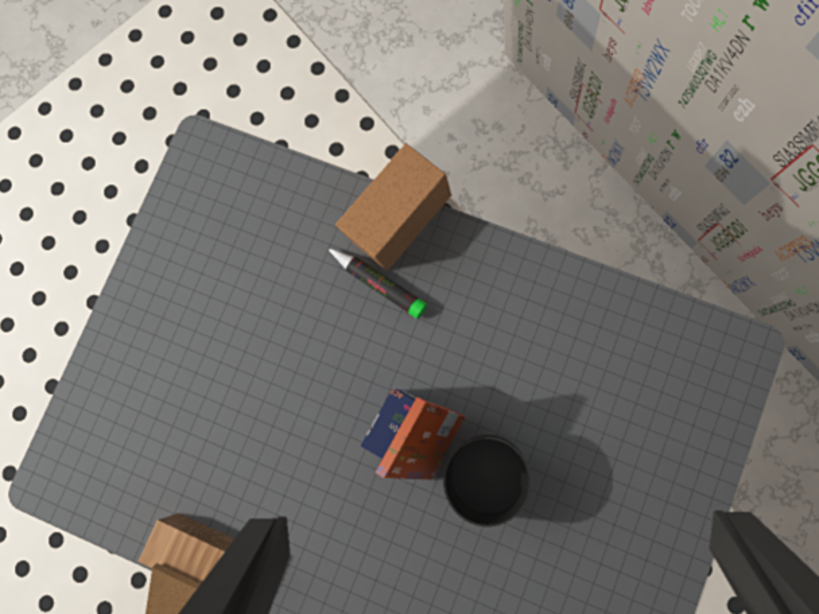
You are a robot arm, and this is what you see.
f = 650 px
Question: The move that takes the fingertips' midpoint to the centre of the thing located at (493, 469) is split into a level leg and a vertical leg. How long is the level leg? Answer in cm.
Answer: 3.2

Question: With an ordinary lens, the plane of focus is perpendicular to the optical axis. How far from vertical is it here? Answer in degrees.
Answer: 78

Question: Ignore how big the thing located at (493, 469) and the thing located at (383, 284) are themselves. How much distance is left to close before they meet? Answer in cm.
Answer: 10.8

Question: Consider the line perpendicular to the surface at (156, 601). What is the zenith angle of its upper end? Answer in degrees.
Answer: 30

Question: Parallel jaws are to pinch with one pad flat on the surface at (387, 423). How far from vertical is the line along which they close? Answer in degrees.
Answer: 0

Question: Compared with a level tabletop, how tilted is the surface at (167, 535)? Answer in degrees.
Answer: 1

